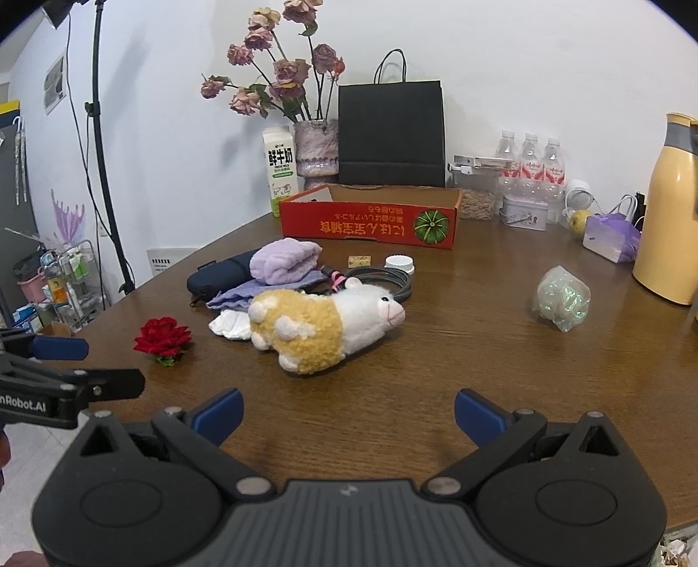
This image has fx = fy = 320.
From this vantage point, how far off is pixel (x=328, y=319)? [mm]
242 millimeters
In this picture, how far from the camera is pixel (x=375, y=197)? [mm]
725 millimeters
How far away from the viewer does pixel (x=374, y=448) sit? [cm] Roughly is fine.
20 centimeters
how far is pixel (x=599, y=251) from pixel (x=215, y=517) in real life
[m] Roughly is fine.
0.70 meters
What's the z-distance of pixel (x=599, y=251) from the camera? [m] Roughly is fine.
0.49 meters
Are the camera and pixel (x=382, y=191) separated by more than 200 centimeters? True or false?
false
